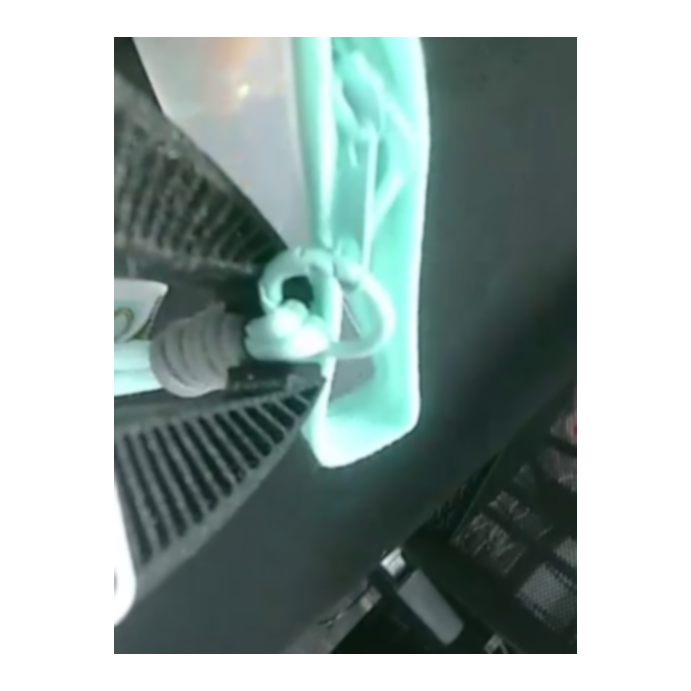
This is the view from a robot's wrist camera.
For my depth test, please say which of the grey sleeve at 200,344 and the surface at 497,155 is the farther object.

the surface at 497,155

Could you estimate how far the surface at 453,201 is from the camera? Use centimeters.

38.2 centimetres

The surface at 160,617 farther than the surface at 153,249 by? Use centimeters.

26.9 centimetres

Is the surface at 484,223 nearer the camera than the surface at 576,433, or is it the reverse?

the surface at 484,223

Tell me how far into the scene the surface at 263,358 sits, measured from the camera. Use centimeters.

12.5 centimetres

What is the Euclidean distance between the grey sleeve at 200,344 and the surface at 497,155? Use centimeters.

30.4 centimetres

